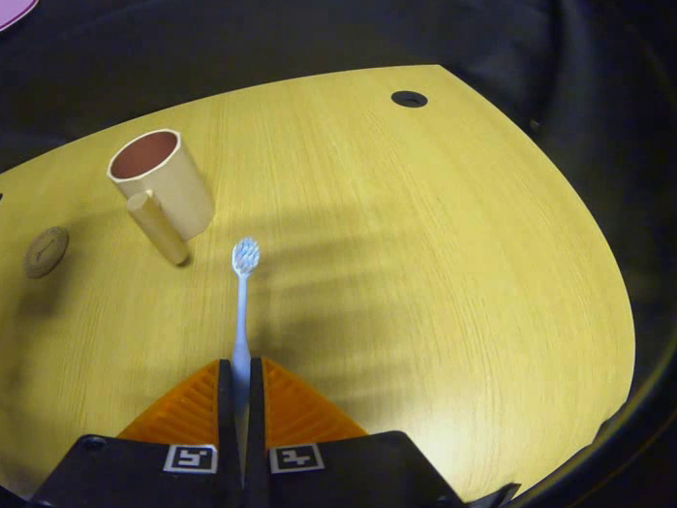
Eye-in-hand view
distance from camera to the round coaster @ <46, 251>? Answer: Roughly 289mm.
distance from camera to the beige cup @ <161, 183>? Answer: Roughly 227mm.
distance from camera to the yellow wooden desk @ <438, 277>? Answer: Roughly 275mm.
